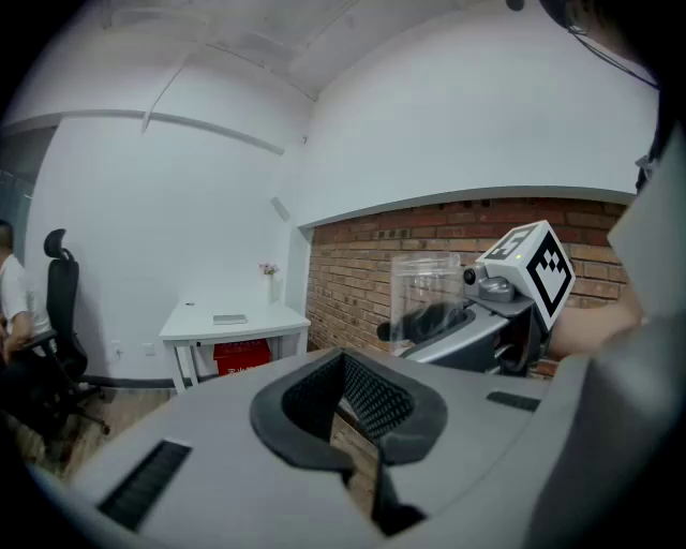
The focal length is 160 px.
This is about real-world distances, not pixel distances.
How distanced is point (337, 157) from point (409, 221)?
67.4 centimetres

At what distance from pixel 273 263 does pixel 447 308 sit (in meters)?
1.411

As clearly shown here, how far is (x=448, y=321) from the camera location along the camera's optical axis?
109 mm

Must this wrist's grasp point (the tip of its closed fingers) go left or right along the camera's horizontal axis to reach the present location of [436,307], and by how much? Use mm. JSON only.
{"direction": "right", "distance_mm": 62}

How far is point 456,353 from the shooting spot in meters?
0.083

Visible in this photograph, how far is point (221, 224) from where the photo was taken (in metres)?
1.034

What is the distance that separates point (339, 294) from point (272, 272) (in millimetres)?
558

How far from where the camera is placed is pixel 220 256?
3.476 feet

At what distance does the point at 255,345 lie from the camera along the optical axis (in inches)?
39.44

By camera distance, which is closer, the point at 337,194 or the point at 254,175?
the point at 337,194

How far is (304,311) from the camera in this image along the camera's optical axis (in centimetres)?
143.1

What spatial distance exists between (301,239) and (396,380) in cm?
137.2

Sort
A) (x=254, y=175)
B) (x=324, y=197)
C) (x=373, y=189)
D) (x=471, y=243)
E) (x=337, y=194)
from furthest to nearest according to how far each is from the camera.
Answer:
(x=254, y=175) → (x=324, y=197) → (x=337, y=194) → (x=373, y=189) → (x=471, y=243)

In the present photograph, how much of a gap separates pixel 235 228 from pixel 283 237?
1.323 ft

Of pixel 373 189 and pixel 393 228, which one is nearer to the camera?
pixel 373 189

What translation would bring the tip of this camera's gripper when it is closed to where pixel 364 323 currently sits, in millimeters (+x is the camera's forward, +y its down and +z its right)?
(814, 240, 123)

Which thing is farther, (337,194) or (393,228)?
(337,194)

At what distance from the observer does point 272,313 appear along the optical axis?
1028 mm

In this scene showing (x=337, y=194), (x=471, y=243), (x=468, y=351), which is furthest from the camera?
(x=337, y=194)

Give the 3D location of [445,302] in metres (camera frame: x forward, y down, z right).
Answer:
(0.108, 0.022, 0.077)

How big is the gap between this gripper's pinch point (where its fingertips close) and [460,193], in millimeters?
652

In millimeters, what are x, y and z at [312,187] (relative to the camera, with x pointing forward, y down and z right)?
(1145, -664, -232)

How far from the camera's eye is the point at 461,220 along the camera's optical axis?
1.842 ft

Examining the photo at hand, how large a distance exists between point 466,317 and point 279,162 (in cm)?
167.4

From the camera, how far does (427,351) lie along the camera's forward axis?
89 millimetres

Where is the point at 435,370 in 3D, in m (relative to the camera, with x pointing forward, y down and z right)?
(0.071, 0.051, 0.049)

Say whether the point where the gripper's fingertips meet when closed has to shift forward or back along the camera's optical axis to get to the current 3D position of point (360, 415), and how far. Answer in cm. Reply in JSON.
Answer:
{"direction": "back", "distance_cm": 2.9}
